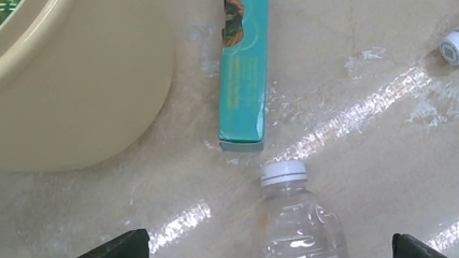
The gripper tips — how far from the teal box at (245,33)? No need to be exact. About 11 in
